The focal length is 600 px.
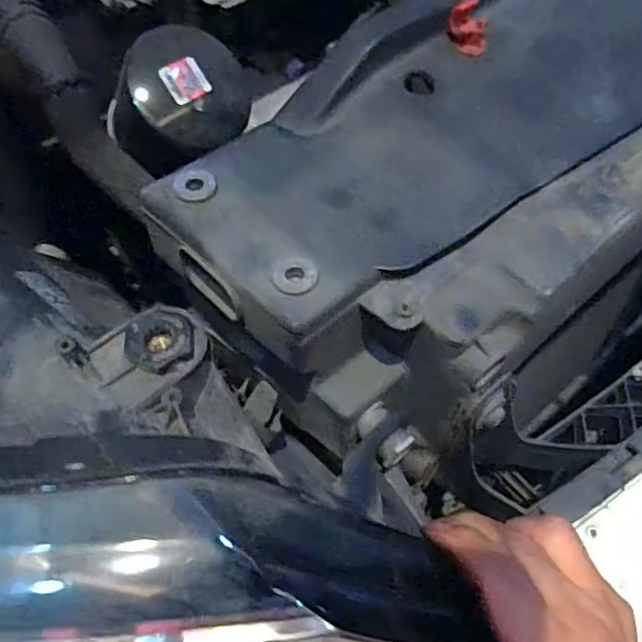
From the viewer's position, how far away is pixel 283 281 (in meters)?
0.233

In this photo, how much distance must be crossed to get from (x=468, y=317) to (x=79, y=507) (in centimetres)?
16.0

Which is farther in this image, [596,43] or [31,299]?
[596,43]

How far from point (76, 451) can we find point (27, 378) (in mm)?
44

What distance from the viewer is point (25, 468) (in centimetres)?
19.1

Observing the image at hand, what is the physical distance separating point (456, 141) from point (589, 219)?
6.8 cm

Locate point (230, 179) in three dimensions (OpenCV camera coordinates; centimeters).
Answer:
(-3.8, -5.9, 26.1)

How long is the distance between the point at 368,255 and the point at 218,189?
0.228 feet

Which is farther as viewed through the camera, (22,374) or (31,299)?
(31,299)

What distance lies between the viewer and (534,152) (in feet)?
0.880

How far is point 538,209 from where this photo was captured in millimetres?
260

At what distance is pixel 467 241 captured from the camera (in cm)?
25.6

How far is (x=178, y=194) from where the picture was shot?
255 mm

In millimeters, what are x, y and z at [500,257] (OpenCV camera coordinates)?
(77, -27, 255)

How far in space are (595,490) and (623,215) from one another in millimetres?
143

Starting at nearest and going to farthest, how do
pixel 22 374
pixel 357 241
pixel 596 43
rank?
pixel 22 374 < pixel 357 241 < pixel 596 43

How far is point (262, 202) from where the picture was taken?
256 millimetres

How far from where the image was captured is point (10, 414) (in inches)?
8.18

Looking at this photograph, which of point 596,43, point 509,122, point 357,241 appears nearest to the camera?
point 357,241

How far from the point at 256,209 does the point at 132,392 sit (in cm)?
9.0

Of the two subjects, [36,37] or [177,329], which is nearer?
[177,329]

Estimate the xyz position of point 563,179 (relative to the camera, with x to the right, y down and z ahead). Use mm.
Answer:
(107, -62, 265)

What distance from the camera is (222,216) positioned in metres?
0.251
